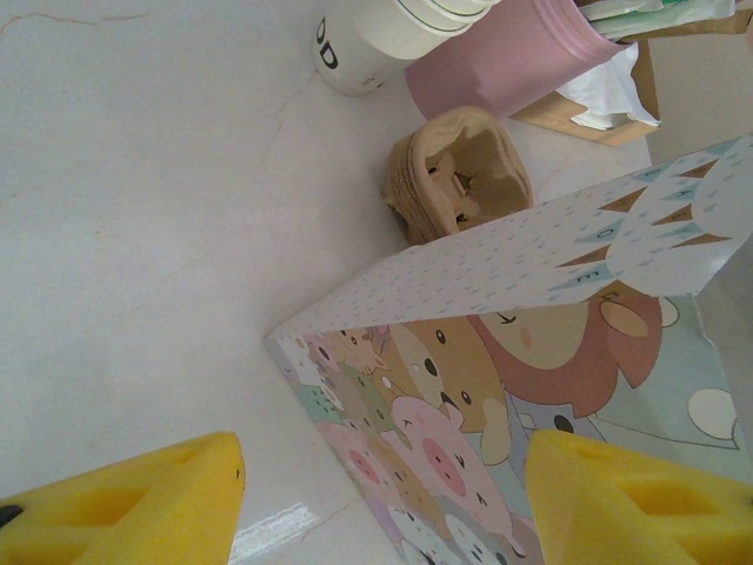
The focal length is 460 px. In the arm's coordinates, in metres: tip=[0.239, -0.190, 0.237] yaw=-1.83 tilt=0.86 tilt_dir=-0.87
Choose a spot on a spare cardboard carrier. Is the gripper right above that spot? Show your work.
Spare cardboard carrier: pixel (459, 177)
Going straight down, the gripper lands at: (177, 410)
Gap right in the picture ≈ 0.195 m
Gap up in the picture ≈ 0.181 m
Picture right, in the arm's axes = (cos(yaw), sin(yaw)) = (cos(-1.83), sin(-1.83)) = (-0.256, -0.967)
Picture up, in the arm's axes = (-sin(yaw), cos(yaw)) = (0.967, -0.256)
Move = gap right × picture right + gap up × picture up = 0.195 × (-0.256, -0.967) + 0.181 × (0.967, -0.256) = (0.125, -0.235) m
Target = tip + move = (0.239, -0.190) + (0.125, -0.235) = (0.364, -0.425) m
Length of the move = √(0.125² + (-0.235)²) = 0.266 m
Lined up (within 0.02 m)? 0.266 ≥ 0.02, so no
